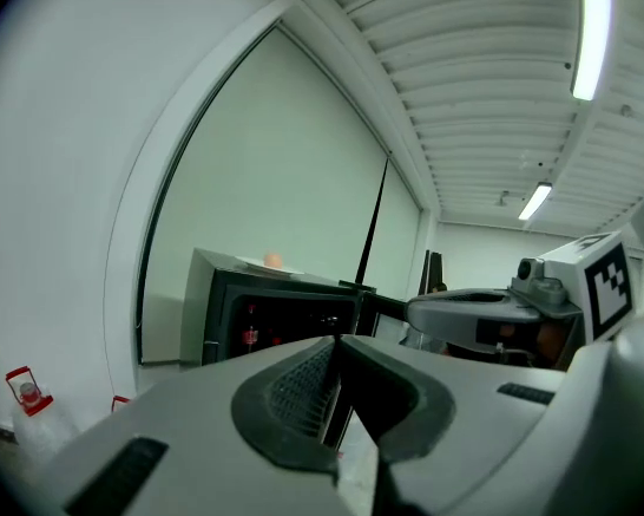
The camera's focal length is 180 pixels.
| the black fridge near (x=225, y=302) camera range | 0.25 m |
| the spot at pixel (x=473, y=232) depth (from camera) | 3.18 m |
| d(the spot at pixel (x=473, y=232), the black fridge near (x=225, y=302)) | 4.65 m |
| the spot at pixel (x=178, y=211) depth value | 0.66 m |
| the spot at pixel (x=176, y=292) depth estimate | 0.69 m |
